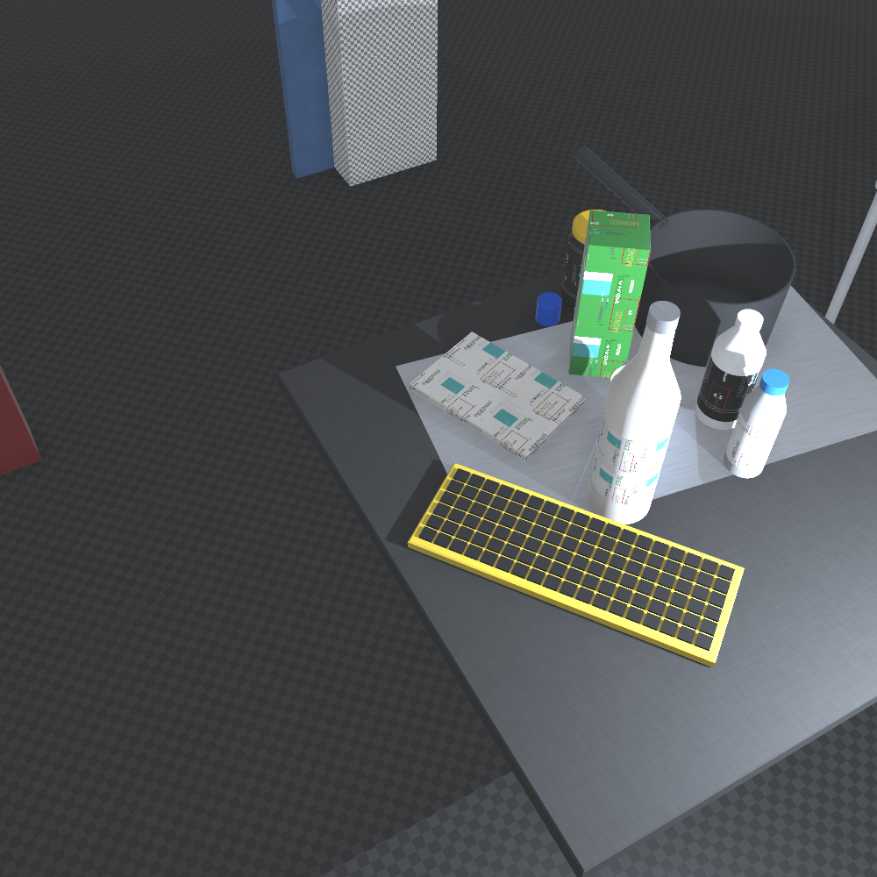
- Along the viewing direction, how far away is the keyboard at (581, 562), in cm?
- 109.7 centimeters
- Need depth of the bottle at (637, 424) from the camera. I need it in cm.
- 101.9 centimeters
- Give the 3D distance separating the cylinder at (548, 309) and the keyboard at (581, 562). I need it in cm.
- 40.4 centimeters
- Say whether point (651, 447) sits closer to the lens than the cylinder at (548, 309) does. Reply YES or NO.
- YES
